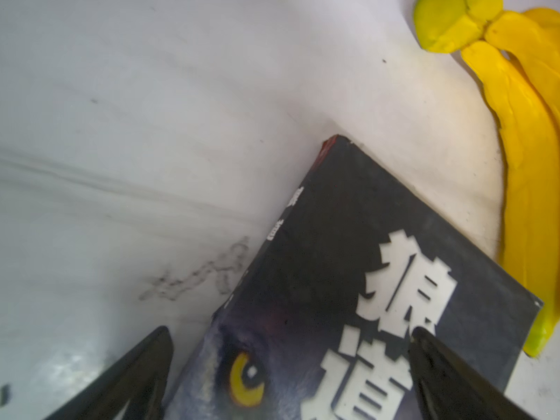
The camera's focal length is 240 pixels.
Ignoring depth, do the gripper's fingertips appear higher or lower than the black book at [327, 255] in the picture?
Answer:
The gripper's fingertips are lower in the picture.
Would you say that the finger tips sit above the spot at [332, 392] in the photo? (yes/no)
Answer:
Yes.
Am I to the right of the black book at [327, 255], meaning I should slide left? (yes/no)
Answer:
no
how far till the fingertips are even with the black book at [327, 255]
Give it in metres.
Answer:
I'd say 0.02 metres.
